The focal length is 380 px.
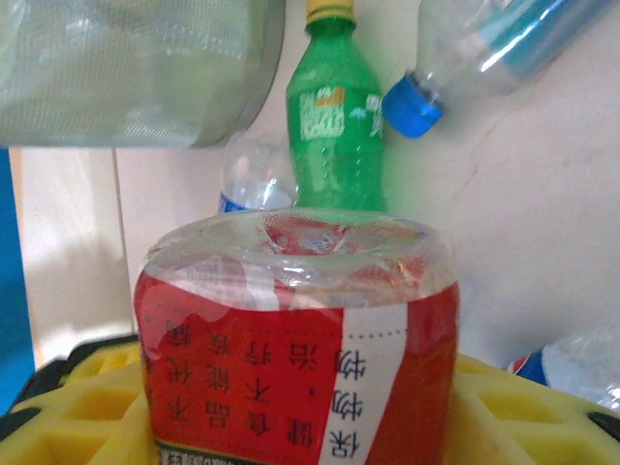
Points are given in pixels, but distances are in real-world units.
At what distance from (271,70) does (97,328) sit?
541 millimetres

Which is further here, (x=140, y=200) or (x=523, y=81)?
(x=140, y=200)

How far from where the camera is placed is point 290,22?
0.30 metres

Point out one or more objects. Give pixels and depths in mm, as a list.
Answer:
- red bottle [300, 339]: 51 mm

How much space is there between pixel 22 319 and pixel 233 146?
1.642 feet

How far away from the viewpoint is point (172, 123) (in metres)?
0.29

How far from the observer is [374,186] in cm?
23.6

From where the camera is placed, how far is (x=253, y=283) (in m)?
0.05

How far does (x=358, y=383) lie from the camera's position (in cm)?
5.1

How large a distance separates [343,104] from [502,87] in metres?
0.08

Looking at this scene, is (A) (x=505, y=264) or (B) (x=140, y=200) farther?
(B) (x=140, y=200)

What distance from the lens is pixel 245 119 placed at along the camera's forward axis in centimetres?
33.6

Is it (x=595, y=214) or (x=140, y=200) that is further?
(x=140, y=200)

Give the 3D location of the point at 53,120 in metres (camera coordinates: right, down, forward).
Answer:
(-0.147, -0.065, 0.218)

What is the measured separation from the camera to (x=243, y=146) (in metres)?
0.27

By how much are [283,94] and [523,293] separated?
0.23 m

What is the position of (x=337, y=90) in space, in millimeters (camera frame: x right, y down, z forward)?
(16, -79, 212)

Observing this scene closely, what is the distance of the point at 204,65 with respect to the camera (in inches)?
10.41
